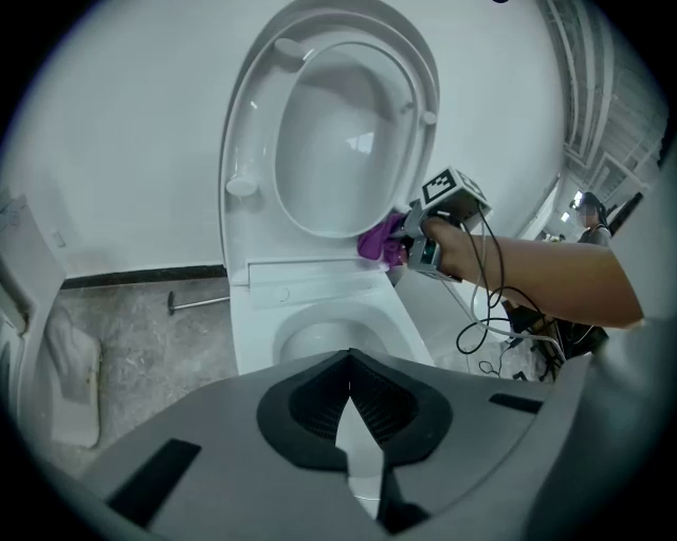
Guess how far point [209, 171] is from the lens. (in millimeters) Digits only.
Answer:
399
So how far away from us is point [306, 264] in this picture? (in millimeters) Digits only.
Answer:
335
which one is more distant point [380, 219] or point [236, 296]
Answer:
point [380, 219]
